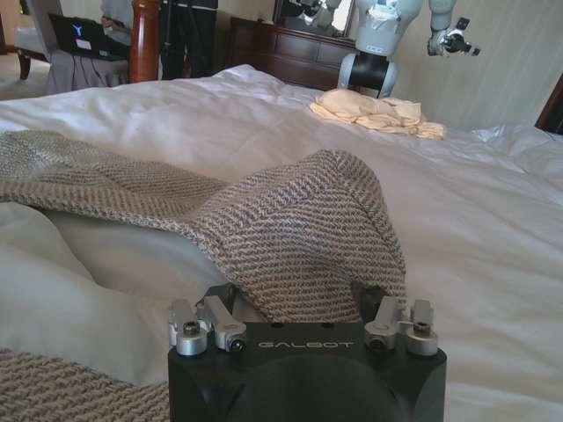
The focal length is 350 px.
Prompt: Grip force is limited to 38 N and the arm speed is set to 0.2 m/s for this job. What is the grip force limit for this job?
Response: The grip force limit is 38 N.

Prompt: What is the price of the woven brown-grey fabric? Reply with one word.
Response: Unknown

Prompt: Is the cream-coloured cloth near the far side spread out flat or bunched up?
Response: The cream-coloured cloth is bunched up in a loose pile.

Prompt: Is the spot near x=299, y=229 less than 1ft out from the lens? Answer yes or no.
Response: Yes.

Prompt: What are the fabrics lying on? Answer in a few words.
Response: A bed with white bedding

